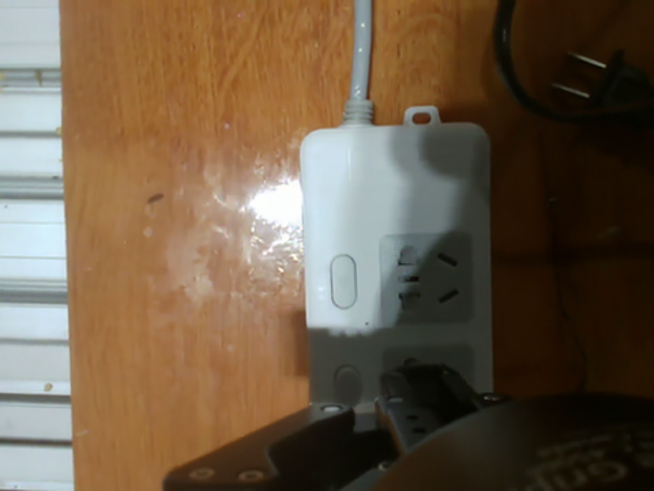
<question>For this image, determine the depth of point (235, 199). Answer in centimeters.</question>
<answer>26.0 centimeters</answer>
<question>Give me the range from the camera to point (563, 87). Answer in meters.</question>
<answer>0.250 meters</answer>
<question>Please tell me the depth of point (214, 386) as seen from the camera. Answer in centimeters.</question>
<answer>26.7 centimeters</answer>
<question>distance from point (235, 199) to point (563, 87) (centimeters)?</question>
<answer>14.1 centimeters</answer>
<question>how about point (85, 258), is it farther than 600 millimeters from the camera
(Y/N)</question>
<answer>N</answer>
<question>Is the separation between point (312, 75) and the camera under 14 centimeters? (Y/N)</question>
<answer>N</answer>
